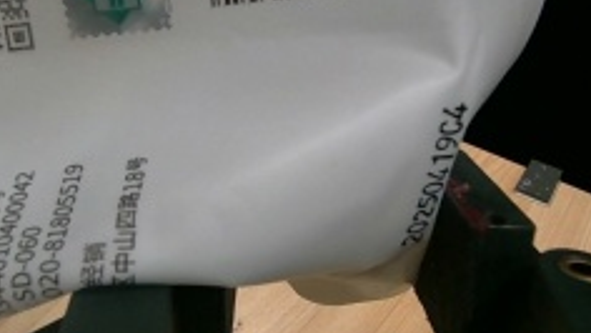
<question>Is point (18, 123) farther from the camera than point (542, 226), or is it the other way around?</question>
<answer>point (542, 226)</answer>
<question>If you measured from the camera, would point (547, 186) or point (564, 309) be closer?</question>
<answer>point (564, 309)</answer>
<question>Distance from camera: which is greater, point (399, 321) or point (467, 256)?</question>
<answer>point (399, 321)</answer>
<question>At what distance from the camera does point (3, 126) appear in centimetres? Leave out the unit.</question>
<answer>6.9</answer>
